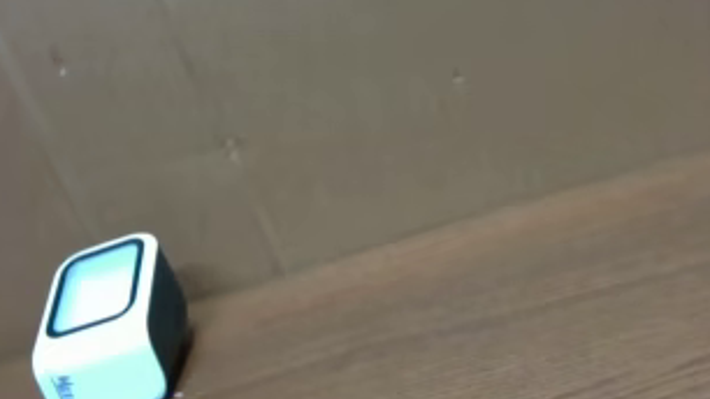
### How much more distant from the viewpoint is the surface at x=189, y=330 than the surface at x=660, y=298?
approx. 191 mm

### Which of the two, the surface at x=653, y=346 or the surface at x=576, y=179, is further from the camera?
the surface at x=576, y=179

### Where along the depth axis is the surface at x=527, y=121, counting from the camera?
approx. 596 mm

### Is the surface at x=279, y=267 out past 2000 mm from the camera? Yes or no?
no

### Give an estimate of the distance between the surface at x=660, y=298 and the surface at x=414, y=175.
approx. 241 mm

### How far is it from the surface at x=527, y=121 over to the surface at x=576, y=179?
approx. 65 mm

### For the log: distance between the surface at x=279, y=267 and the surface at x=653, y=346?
approx. 348 mm

